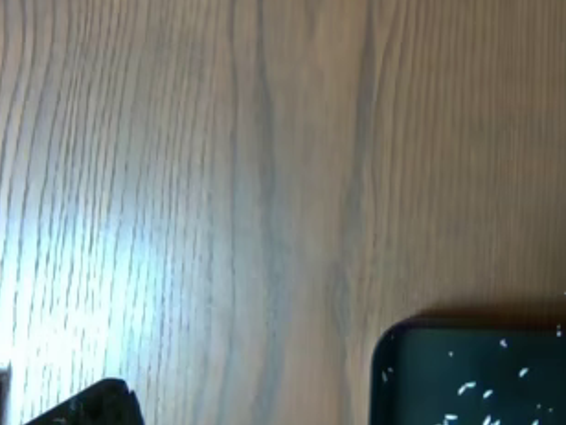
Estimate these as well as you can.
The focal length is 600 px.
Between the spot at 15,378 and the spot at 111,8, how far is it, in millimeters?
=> Straight line: 225 mm.
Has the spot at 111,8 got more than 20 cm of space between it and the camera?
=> yes
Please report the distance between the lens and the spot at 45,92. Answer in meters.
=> 0.384 m or so.
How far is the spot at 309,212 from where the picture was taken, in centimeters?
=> Looks like 36.7 cm.
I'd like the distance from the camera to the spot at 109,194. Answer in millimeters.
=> Roughly 375 mm.
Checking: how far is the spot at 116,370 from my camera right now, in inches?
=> I'd estimate 14.4 in.
